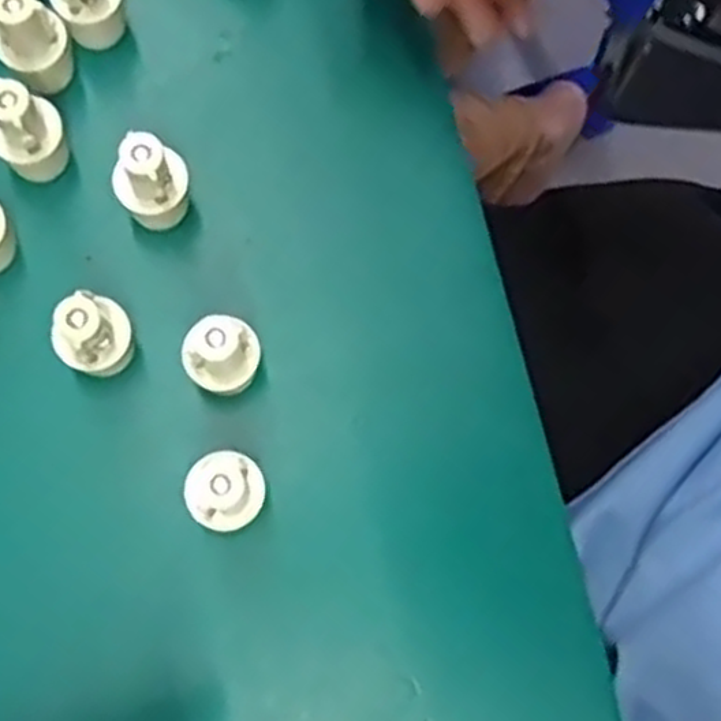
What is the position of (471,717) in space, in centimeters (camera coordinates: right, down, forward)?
(3.5, 11.3, 30.9)

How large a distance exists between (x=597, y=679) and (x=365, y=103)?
210 millimetres

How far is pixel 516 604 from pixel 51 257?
19.5 centimetres

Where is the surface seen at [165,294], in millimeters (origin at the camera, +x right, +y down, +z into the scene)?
(-67, -23, 330)

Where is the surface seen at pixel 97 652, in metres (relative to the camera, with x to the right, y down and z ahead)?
(-0.082, 0.091, 0.303)

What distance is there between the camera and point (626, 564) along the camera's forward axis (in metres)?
0.39

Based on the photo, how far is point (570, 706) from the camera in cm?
31.1

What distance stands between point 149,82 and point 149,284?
0.250 ft

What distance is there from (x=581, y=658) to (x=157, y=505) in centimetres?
14.5

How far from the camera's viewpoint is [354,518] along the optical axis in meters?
0.32

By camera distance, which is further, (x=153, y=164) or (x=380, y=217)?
(x=380, y=217)

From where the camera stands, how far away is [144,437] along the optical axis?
31.8 centimetres

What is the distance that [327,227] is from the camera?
1.104 feet

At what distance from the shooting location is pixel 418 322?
331 millimetres

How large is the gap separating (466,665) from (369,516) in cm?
5.6

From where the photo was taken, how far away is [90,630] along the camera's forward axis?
0.998ft

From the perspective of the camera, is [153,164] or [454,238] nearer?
[153,164]

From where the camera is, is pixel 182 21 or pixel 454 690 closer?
pixel 454 690

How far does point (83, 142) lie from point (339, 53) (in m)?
0.10

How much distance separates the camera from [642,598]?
0.36 metres

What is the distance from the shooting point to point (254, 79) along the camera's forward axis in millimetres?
347
